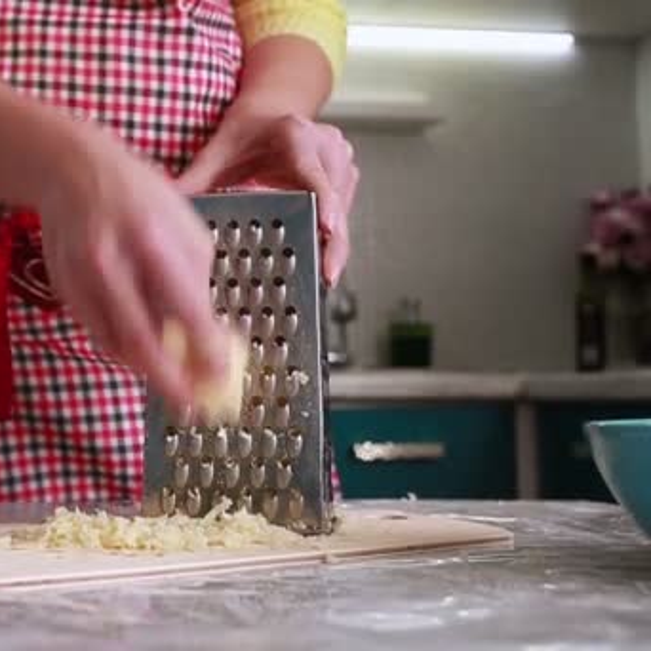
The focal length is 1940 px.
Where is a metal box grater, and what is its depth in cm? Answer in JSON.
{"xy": [273, 379], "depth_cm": 121.7}
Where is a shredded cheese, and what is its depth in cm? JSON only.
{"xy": [151, 533], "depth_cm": 109.1}
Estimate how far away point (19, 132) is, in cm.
111.8
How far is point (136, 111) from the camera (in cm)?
149.7
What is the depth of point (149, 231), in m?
1.01
